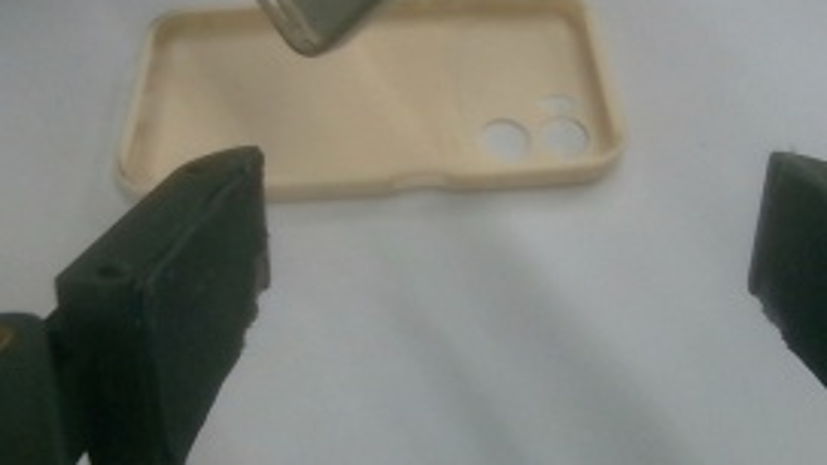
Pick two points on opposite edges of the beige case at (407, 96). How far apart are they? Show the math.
Actual size ≈ 16.9 cm
Edges: (128, 111), (602, 86)
Size in pixels = √((602 - 128)² + (111 - 86)²) = 475 px
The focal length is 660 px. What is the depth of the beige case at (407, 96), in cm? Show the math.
Distance = focal length × actual size / size in pixels = 660 × 16.9 / 475 = 23.5 cm
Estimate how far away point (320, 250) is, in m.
0.21
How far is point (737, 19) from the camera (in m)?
0.26
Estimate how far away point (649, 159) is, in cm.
22.8
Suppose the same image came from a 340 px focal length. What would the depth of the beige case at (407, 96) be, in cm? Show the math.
Distance = focal length × actual size / size in pixels = 340 × 16.9 / 475 = 12.1 cm
